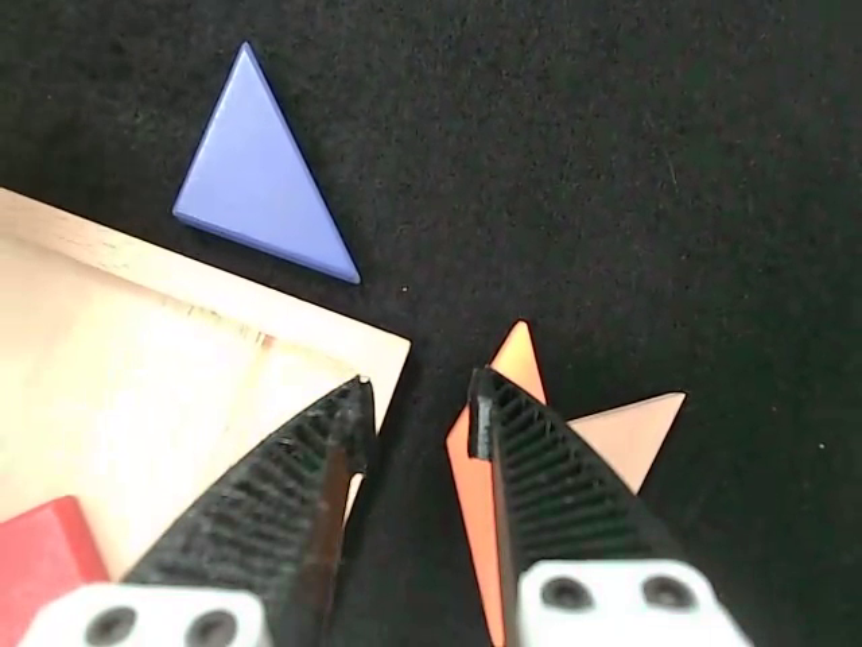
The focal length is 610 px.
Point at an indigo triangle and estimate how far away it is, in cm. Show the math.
Location: (249, 192)
Opposite edges: (180, 220), (303, 162)
Apparent span = √((303 - 180)² + (220 - 162)²) = 136 px
Physical span ≈ 3.3 cm
Distance = focal length · physical span / apparent span = 610 · 3.3 / 136 = 14.8 cm
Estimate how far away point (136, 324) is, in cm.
14.9
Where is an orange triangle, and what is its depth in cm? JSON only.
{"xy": [516, 363], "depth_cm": 14.6}
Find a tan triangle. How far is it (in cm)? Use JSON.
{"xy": [626, 434], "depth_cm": 14.6}
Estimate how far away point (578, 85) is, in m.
0.17
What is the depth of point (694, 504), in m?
0.15
